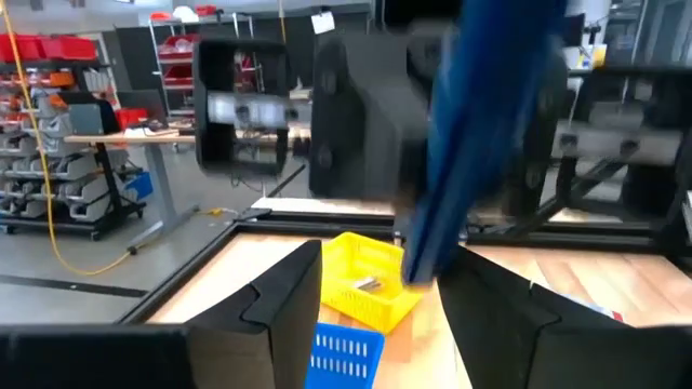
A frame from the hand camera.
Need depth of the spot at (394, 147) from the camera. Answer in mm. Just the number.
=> 66
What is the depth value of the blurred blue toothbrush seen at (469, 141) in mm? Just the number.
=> 53
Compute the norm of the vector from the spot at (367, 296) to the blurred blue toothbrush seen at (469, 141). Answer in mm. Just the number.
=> 367
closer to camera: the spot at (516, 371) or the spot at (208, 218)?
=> spot at (516, 371)
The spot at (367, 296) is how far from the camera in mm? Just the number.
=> 399
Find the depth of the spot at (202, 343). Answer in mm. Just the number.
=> 39
